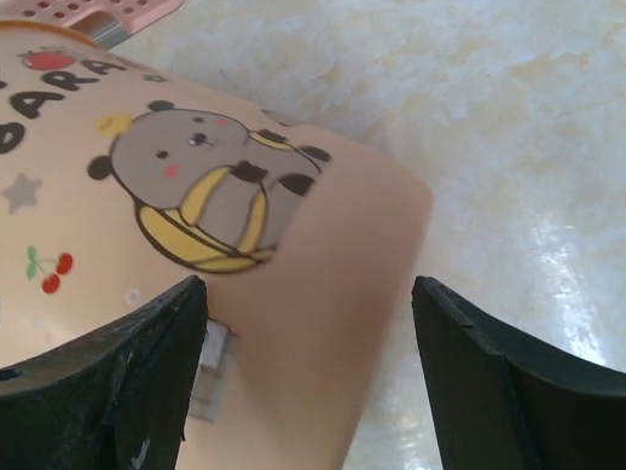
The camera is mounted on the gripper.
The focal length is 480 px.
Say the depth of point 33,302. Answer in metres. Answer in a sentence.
The z-distance from the camera to point 33,302 is 0.164 m.
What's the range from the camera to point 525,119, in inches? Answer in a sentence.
Relative to the camera, point 525,119 sits at a depth of 12.6 in.
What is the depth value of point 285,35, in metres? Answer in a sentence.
The range from the camera to point 285,35 is 0.374 m.
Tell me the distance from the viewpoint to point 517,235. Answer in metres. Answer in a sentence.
The depth of point 517,235 is 0.320 m.
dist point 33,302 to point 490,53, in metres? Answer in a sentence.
The distance separating point 33,302 and point 490,53 is roughly 0.315 m.
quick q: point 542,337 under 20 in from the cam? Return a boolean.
true
